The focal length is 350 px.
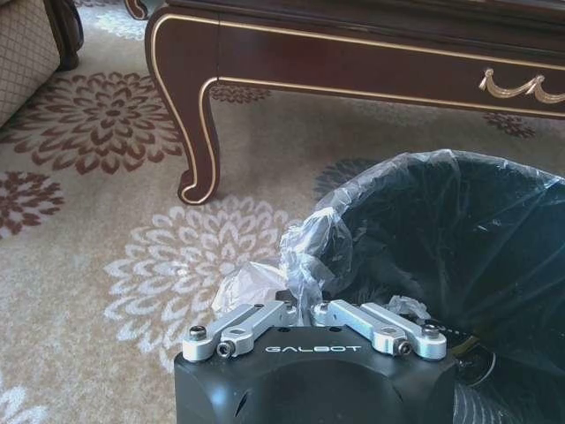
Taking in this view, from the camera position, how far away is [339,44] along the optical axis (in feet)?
1.949

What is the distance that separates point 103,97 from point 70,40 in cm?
24.2

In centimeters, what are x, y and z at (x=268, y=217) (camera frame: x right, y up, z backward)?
(-3.6, -0.2, -83.7)

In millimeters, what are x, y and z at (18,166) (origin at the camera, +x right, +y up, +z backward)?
(-640, 122, -834)

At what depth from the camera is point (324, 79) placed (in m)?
0.638

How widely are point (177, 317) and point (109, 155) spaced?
1.726 ft

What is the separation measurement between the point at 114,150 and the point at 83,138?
4.04 inches

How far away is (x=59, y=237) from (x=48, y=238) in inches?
0.80

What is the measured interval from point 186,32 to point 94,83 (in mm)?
787

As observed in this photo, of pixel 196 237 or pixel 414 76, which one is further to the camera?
pixel 196 237

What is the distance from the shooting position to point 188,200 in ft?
2.689

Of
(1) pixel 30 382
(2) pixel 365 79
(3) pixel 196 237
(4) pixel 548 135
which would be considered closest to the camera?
(1) pixel 30 382

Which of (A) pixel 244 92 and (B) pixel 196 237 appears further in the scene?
(A) pixel 244 92

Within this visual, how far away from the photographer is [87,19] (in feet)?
5.086

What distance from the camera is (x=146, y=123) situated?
1.044m

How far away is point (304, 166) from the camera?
1006mm

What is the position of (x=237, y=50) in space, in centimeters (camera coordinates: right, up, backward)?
(-7.8, 28.2, -58.8)

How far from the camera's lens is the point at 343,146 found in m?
1.118

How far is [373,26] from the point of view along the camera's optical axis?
0.577 m

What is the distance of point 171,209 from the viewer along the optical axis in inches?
31.78

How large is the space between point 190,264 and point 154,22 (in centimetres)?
43.7

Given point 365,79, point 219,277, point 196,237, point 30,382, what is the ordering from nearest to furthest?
1. point 30,382
2. point 365,79
3. point 219,277
4. point 196,237

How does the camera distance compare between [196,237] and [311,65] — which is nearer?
[311,65]
